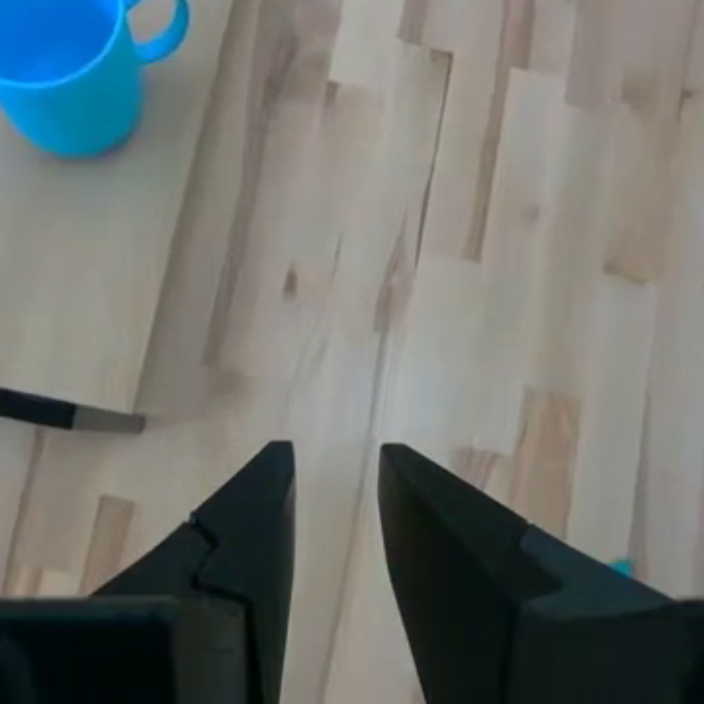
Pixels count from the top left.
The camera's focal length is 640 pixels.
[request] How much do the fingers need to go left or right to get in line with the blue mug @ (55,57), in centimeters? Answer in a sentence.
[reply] Lining my fingers up with the blue mug @ (55,57) takes a sideways move of 14.4 centimeters left.
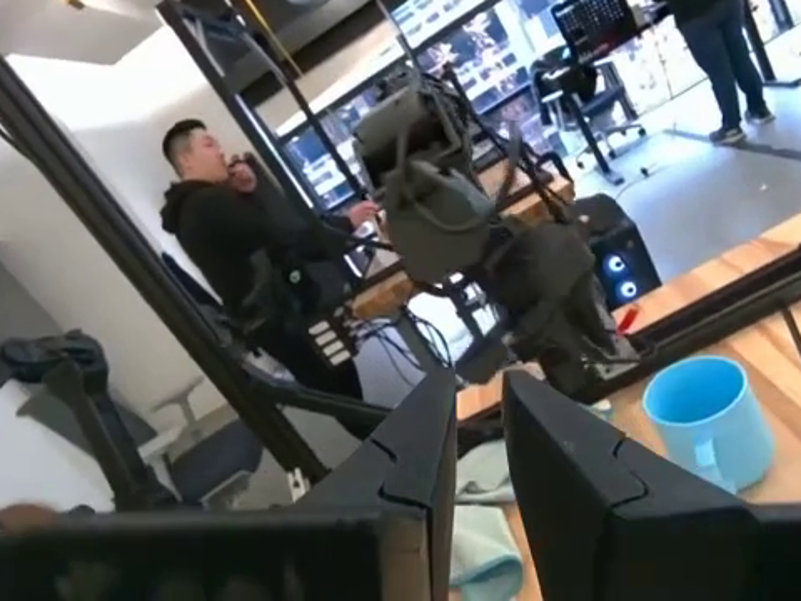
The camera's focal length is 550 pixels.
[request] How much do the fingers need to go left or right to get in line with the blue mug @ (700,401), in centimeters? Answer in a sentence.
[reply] Lining my fingers up with the blue mug @ (700,401) takes a sideways move of 22.2 centimeters right.
